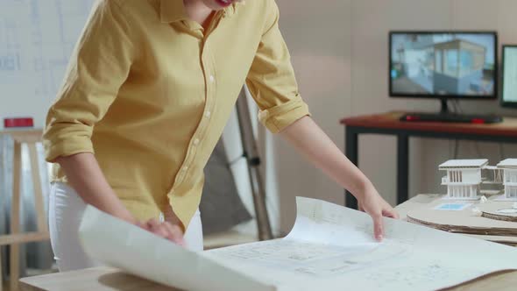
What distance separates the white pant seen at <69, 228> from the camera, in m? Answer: 3.602 metres
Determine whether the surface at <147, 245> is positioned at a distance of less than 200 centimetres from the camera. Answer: no
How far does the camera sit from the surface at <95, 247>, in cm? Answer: 315.5 centimetres
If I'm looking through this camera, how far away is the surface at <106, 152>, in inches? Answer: 141.9 inches
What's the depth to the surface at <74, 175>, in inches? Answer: 133.0 inches
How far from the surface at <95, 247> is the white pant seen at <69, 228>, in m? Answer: 0.465 metres
